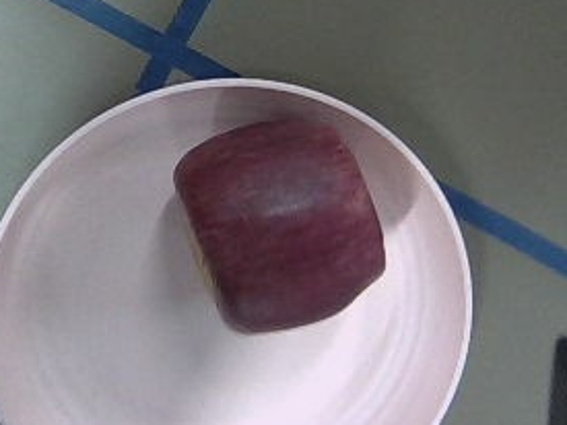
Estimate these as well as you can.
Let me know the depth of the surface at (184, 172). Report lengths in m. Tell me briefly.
The surface at (184, 172) lies at roughly 0.344 m from the camera.
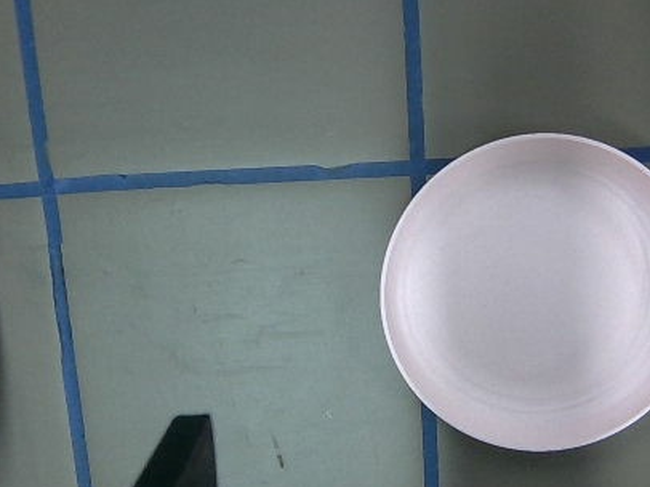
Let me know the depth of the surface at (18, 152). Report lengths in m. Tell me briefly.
The surface at (18, 152) lies at roughly 0.498 m from the camera.
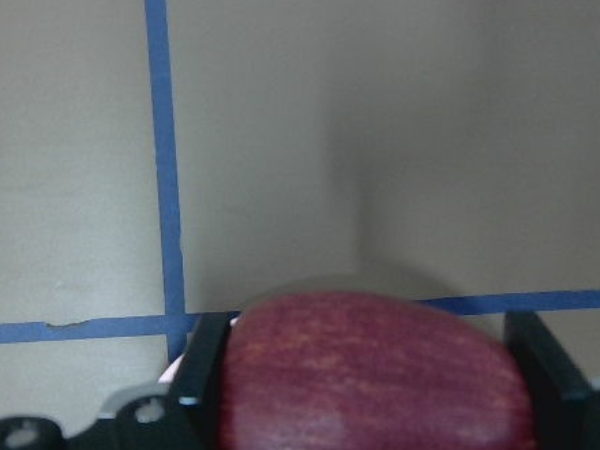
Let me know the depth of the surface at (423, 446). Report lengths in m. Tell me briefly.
The surface at (423, 446) lies at roughly 0.134 m from the camera.
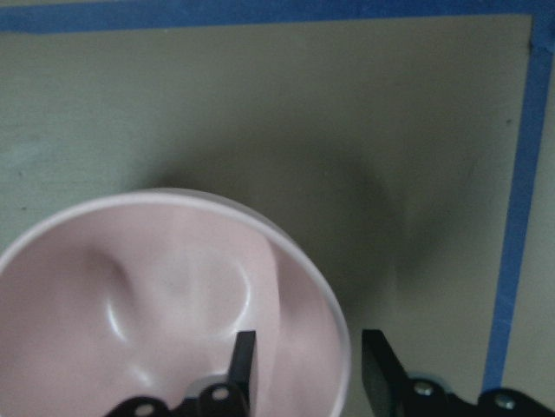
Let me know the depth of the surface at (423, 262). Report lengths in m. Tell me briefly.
The surface at (423, 262) lies at roughly 0.182 m from the camera.
